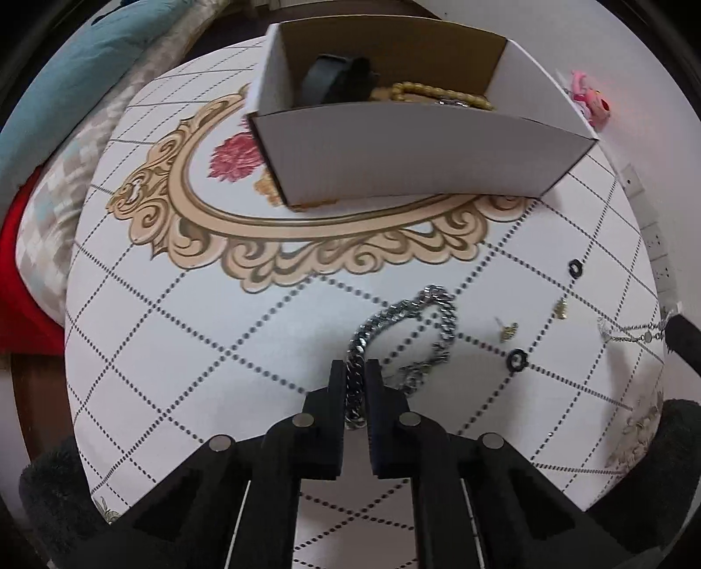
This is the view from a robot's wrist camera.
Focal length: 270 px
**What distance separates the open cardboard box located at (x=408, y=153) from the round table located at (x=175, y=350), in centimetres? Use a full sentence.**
Taking depth into account, the open cardboard box located at (x=408, y=153) and the round table located at (x=175, y=350) are 16.4 cm apart.

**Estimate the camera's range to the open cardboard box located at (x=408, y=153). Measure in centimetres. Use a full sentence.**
The distance between the lens and the open cardboard box located at (x=408, y=153) is 11.2 cm.

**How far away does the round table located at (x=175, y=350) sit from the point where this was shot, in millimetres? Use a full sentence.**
From where the picture was taken, the round table located at (x=175, y=350) is about 131 mm away.

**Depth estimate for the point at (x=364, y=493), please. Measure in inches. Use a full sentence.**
In camera coordinates, the point at (x=364, y=493) has a depth of 4.6 in.

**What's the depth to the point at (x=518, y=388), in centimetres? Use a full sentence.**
From where the picture was taken, the point at (x=518, y=388) is about 12.6 cm away.

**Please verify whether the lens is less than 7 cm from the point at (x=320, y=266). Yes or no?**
No.

